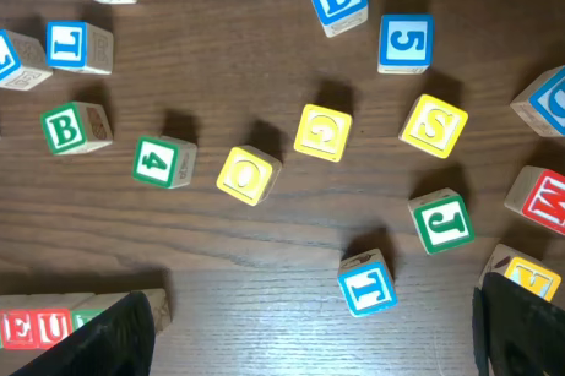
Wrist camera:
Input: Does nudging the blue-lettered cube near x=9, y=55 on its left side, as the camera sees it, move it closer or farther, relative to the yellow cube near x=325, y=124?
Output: closer
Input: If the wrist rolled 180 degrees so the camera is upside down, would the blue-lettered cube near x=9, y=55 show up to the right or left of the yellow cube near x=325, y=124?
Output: right
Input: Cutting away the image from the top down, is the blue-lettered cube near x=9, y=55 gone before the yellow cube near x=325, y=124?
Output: yes
